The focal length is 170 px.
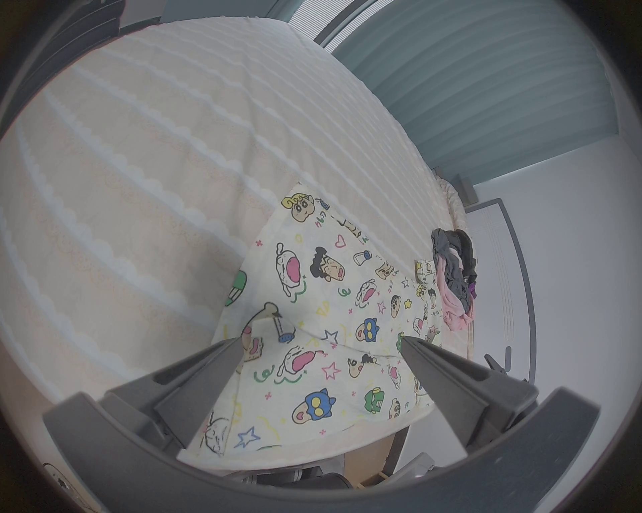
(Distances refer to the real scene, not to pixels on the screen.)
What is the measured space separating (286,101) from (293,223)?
0.909 ft

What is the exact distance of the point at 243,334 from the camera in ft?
0.484

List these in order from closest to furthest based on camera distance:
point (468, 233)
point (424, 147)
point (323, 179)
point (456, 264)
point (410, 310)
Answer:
point (323, 179) < point (410, 310) < point (456, 264) < point (468, 233) < point (424, 147)

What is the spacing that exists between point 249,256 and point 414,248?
17.55 inches

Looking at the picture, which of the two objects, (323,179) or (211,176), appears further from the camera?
(323,179)

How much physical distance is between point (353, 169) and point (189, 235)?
1.093ft

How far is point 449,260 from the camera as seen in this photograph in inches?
21.67

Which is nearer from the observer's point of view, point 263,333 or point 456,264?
point 263,333

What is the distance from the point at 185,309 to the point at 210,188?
126 millimetres

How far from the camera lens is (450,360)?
0.176 ft

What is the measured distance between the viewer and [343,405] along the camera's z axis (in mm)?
181

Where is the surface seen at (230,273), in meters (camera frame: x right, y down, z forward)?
(-0.089, 0.017, 0.160)

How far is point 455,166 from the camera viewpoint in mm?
1292

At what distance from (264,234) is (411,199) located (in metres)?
0.554

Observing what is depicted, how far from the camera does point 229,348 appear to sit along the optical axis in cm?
7.7

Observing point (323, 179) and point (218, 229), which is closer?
point (218, 229)

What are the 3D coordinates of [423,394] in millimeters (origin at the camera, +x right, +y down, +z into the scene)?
(237, 320, 295)

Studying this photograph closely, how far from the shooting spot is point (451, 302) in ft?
1.730

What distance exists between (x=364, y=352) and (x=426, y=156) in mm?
1731

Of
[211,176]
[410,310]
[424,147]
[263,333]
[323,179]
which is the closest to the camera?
[263,333]

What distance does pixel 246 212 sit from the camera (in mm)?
184

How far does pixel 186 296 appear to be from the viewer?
0.421 ft

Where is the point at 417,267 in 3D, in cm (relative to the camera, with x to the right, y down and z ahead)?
(25.9, 2.8, 42.7)
